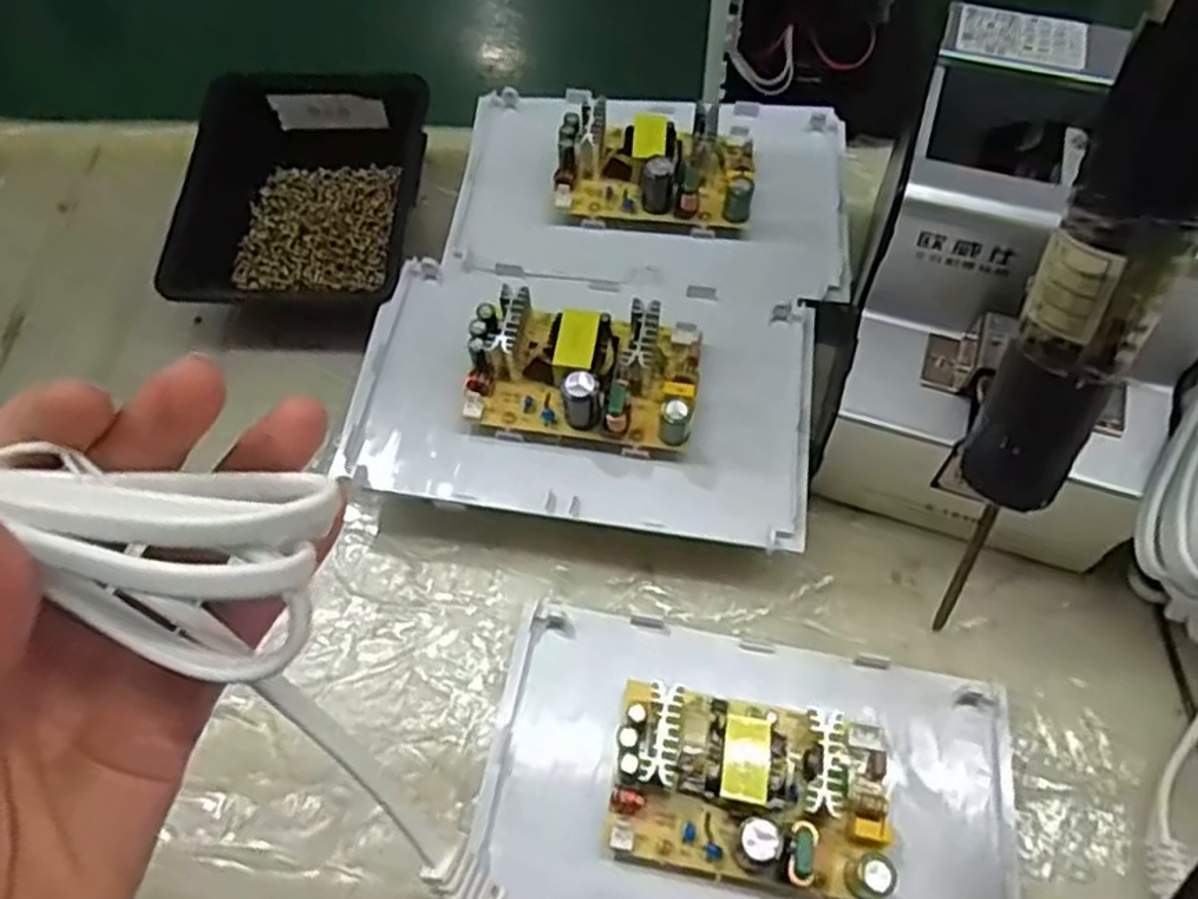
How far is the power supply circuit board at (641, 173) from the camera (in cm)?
43.4
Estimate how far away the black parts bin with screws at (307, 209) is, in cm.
46.8
